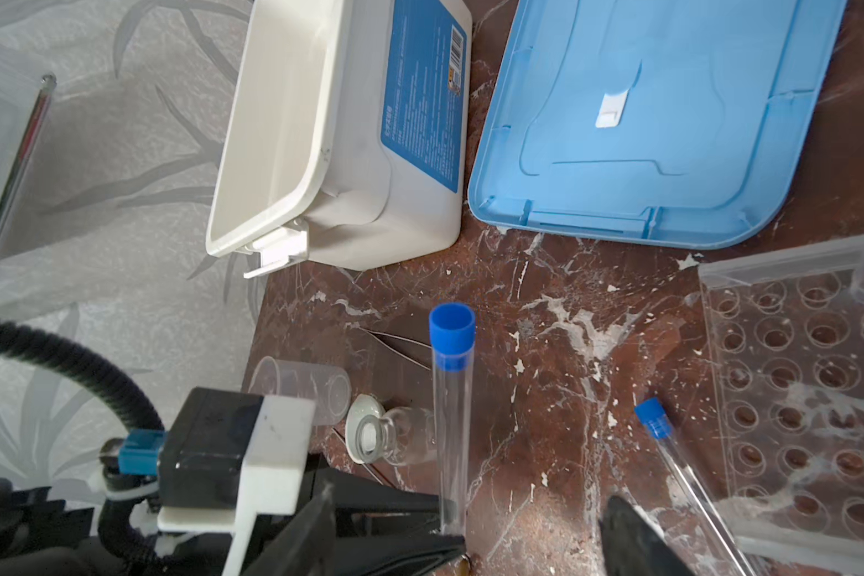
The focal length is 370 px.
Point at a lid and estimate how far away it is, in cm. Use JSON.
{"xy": [662, 70], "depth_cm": 27.4}
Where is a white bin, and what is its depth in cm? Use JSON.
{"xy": [338, 188], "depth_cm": 27.0}
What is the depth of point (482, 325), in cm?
35.1
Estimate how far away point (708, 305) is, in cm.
23.2
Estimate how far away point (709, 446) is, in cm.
21.9
